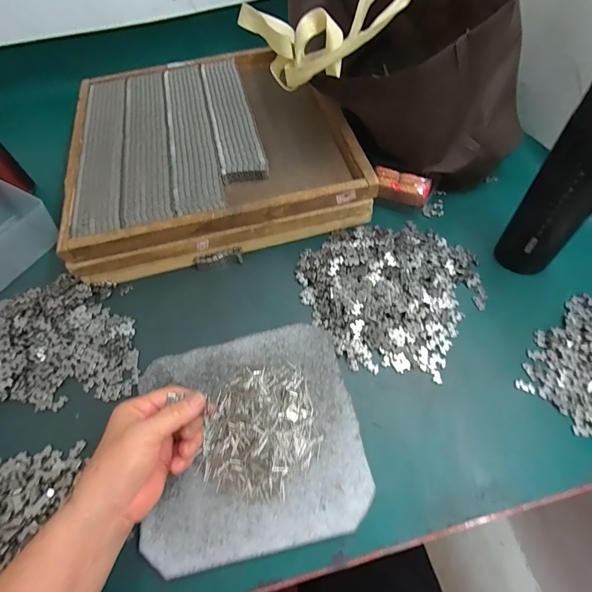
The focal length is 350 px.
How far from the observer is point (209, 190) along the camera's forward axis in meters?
0.448

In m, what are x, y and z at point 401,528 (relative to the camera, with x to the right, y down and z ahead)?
(0.095, 0.208, 0.313)

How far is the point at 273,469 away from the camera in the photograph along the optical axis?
0.332 m

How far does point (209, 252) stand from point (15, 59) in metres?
0.680

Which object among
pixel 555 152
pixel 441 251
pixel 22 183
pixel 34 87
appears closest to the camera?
pixel 555 152

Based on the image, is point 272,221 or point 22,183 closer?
point 272,221

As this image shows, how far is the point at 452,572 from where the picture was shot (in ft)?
2.608

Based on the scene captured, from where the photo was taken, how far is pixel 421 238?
476mm

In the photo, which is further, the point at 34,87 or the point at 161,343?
the point at 34,87

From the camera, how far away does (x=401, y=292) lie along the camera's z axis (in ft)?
1.348

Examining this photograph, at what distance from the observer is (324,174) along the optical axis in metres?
0.482

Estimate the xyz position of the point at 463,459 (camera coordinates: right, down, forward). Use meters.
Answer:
(0.161, 0.157, 0.336)

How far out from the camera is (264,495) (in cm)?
32.3

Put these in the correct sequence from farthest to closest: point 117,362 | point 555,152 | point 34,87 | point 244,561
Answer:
point 34,87 > point 117,362 > point 555,152 > point 244,561

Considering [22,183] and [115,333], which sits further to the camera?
[22,183]

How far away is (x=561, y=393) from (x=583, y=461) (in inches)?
2.51

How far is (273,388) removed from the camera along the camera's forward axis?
37.7 centimetres

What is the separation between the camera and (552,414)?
351 mm

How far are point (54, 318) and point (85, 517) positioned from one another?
10.58 inches

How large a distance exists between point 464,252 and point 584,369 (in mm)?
183

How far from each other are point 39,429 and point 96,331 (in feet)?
0.386

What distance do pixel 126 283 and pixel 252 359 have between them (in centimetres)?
21.6

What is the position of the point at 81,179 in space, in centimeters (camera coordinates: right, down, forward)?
(-29.3, -15.9, 47.7)
